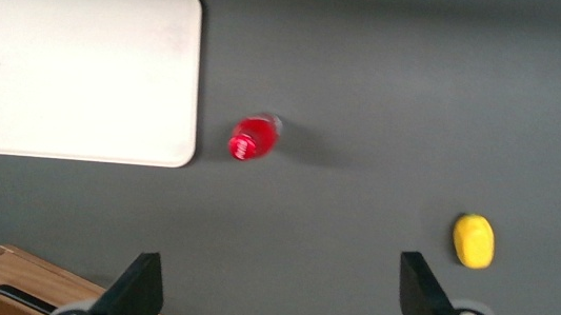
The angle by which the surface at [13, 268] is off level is 90°.
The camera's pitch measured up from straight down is 11°.
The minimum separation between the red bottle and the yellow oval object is 11in.
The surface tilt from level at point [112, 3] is 1°.
